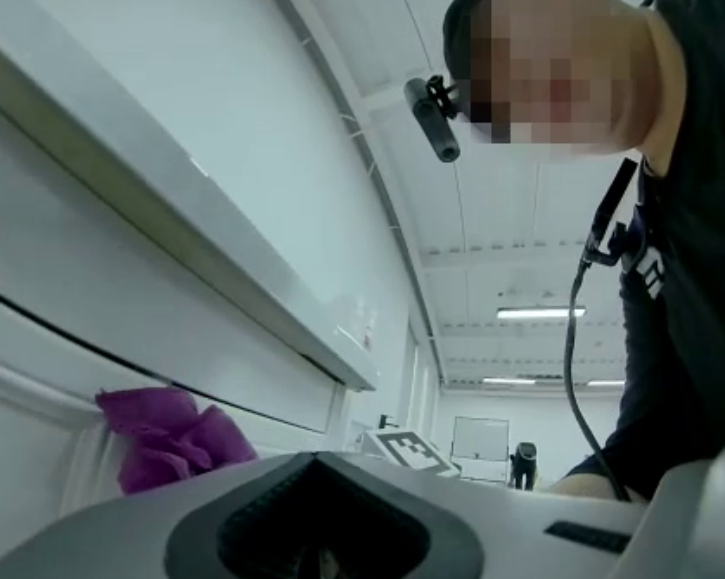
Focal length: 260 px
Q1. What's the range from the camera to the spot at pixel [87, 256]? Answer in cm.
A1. approx. 11.4 cm

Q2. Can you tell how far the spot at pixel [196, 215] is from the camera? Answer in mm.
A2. approx. 155 mm

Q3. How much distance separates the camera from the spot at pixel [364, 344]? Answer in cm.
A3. approx. 115.6 cm

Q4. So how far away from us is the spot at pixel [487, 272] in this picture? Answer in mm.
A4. approx. 3427 mm

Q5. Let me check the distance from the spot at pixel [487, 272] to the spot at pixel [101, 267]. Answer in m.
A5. approx. 3.779 m

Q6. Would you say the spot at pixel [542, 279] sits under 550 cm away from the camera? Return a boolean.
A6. true

